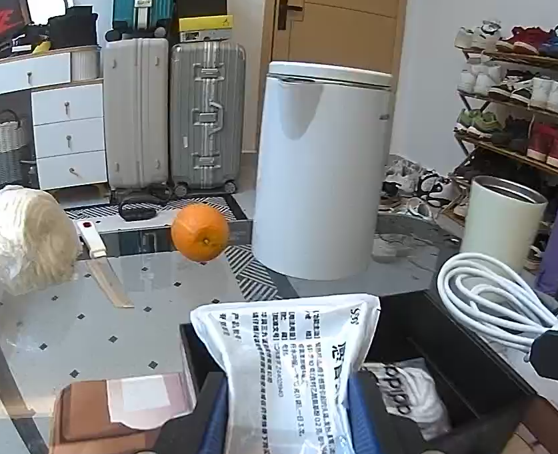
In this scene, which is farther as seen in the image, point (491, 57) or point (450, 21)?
point (450, 21)

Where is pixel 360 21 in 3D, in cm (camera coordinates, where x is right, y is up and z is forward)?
(50.2, 133.1, 235.7)

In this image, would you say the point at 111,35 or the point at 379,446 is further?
the point at 111,35

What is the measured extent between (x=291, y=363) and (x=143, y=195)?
1.888 meters

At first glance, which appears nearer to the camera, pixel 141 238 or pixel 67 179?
pixel 141 238

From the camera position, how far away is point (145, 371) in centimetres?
28.9

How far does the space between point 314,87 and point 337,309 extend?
0.911 feet

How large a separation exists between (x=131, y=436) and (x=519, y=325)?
233 millimetres

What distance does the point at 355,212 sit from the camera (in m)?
0.431

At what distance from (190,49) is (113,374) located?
171.7 cm

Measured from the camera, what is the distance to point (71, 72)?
158.8cm

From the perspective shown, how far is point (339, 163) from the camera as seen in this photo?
0.399 metres

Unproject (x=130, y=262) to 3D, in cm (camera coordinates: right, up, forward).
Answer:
(-17.1, -3.8, 44.9)

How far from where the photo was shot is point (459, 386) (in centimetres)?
24.2

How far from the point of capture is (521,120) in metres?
1.548

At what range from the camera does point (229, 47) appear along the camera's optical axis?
1.759 metres

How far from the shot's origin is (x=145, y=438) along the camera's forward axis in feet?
0.748

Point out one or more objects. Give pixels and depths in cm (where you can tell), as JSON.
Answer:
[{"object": "glass tabletop", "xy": [41, 342]}, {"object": "white sealed pouch", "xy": [295, 388], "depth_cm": 11.9}]
